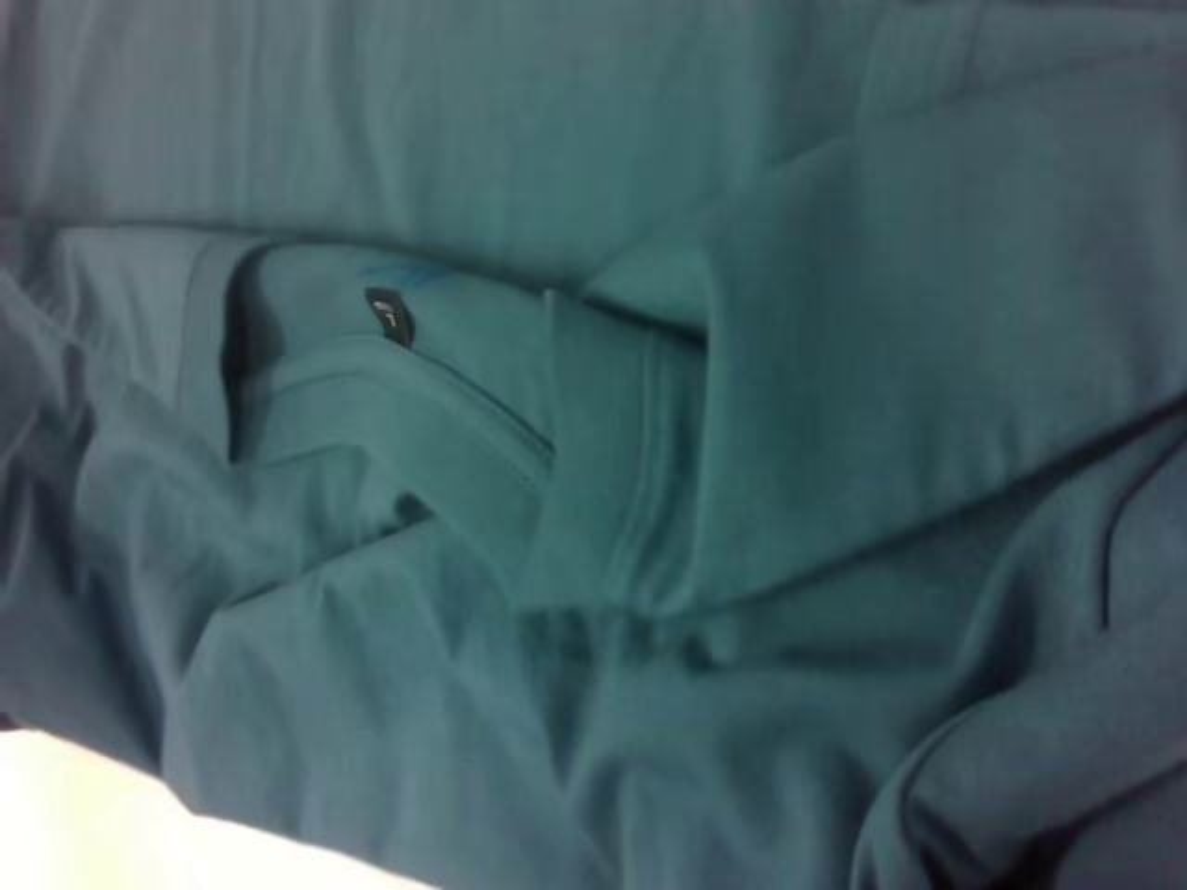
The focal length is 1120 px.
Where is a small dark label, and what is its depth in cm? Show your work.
Pixel: (384, 301)
Opposite edges: (378, 288), (407, 346)
Span in pixels = √((407 − 378)² + (346 − 288)²) = 65 px
True span ≈ 1.9 cm
Distance = focal length × true span / span in pixels = 1120 × 1.9 / 65 = 32.7 cm
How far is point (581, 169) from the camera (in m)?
0.27
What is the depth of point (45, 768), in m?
0.44
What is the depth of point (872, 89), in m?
0.23
